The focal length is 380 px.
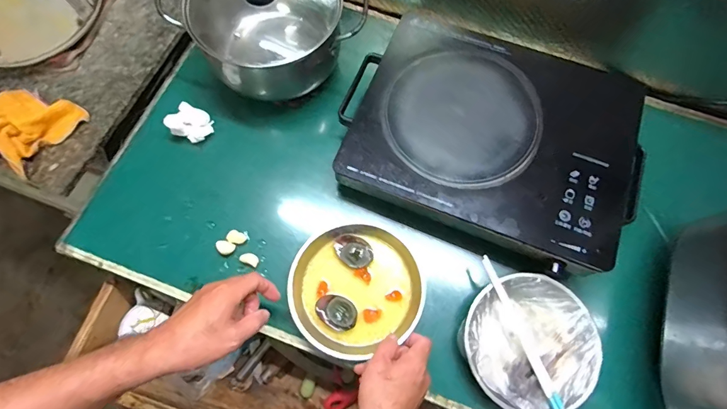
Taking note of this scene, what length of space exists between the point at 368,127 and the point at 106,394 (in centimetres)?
42.1

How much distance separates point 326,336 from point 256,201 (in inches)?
9.02

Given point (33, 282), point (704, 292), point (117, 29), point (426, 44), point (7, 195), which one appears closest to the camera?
point (704, 292)

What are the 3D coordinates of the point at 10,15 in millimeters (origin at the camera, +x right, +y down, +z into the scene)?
(-531, -284, 569)

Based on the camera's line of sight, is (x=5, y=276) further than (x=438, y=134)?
Yes

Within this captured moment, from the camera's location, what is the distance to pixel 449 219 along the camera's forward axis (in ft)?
1.680

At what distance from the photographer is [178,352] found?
361 mm

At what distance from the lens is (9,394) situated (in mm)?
301

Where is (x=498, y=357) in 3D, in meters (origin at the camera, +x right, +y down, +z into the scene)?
(0.176, 0.199, 0.492)

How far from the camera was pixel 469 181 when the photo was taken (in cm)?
52.1

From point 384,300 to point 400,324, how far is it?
0.038 metres

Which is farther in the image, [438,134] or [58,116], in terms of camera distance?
[58,116]

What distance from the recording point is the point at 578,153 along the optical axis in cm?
53.5

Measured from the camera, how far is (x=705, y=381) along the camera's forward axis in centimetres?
40.8

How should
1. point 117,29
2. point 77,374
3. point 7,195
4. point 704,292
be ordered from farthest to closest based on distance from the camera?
point 7,195
point 117,29
point 704,292
point 77,374

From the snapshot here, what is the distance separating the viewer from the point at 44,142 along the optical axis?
2.043 ft

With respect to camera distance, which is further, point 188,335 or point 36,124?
point 36,124

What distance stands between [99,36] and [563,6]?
0.831 metres

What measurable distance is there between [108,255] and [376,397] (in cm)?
43.7

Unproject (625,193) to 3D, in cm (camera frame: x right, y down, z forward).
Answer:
(36.4, -1.5, 52.7)

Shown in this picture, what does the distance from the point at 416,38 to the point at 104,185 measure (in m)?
0.531

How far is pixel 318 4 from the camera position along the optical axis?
65.8 centimetres

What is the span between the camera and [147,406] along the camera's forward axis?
538 millimetres
